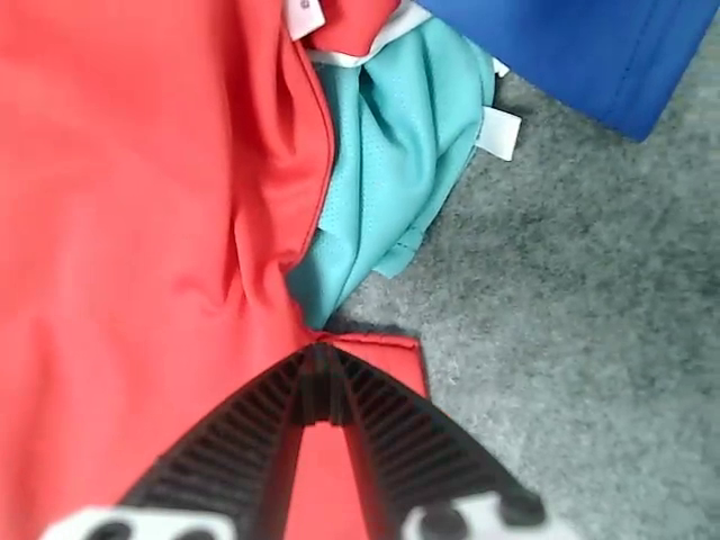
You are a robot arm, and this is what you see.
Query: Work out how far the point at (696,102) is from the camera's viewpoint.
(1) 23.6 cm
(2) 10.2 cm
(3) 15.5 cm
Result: 3
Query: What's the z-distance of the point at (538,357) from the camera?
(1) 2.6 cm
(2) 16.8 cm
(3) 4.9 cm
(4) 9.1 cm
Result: 2
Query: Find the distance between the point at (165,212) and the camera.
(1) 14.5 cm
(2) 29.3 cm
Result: 1
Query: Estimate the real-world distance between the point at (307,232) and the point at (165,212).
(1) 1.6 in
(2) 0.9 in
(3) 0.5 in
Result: 1
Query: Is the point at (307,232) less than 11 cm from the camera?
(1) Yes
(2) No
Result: 2
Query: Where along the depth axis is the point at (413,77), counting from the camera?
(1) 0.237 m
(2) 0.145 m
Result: 2
